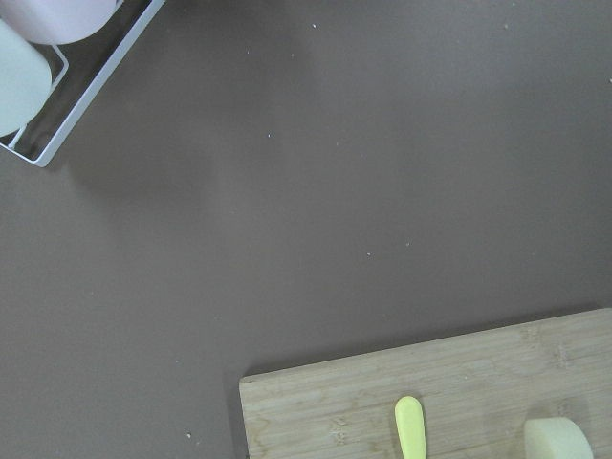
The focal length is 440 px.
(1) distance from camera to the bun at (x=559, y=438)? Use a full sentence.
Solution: The depth of the bun at (x=559, y=438) is 33.2 cm.
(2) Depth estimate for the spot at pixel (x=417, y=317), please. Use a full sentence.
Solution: The range from the camera to the spot at pixel (x=417, y=317) is 37.8 cm.
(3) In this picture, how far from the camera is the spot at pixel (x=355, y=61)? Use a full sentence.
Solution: The spot at pixel (x=355, y=61) lies at roughly 40.0 cm from the camera.
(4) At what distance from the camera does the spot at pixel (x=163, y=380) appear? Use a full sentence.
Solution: The distance between the lens and the spot at pixel (x=163, y=380) is 35.5 cm.
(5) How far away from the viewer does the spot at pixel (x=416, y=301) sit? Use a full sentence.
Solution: Measured from the camera, the spot at pixel (x=416, y=301) is 38.0 cm away.
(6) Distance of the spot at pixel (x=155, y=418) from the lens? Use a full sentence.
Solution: As far as I can tell, the spot at pixel (x=155, y=418) is 35.1 cm from the camera.
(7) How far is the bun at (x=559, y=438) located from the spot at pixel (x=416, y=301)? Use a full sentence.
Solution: As the crow flies, the bun at (x=559, y=438) to the spot at pixel (x=416, y=301) is 14.4 cm.
